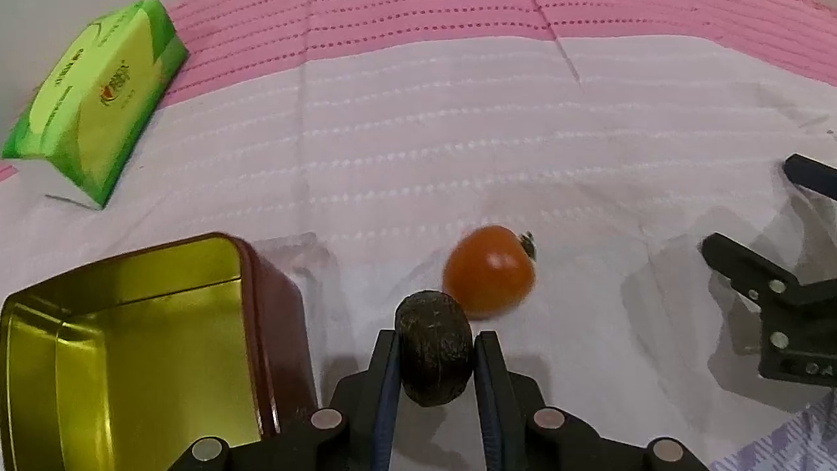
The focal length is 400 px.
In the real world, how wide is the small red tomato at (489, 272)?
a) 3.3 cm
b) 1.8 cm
a)
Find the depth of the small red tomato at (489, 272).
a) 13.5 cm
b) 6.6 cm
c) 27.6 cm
a)
